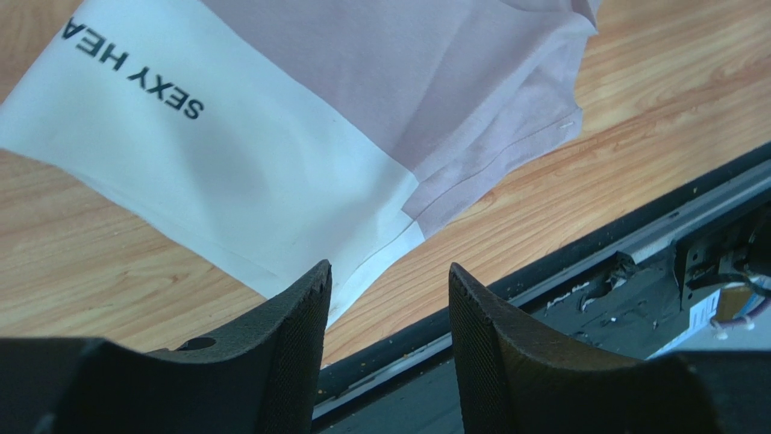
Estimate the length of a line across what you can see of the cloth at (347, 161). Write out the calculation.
True size: about 21.6 cm
Endpoints: (44, 161), (526, 161)
Apparent size = 526 - 44 = 482 px
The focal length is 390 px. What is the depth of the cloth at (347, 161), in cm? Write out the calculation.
Distance = focal length * true size / apparent size = 390 * 21.6 / 482 = 17.5 cm
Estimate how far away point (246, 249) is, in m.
0.173
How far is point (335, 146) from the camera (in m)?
0.176
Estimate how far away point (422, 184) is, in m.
0.201
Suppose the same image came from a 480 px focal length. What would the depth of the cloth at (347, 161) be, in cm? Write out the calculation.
Distance = focal length * true size / apparent size = 480 * 21.6 / 482 = 21.5 cm
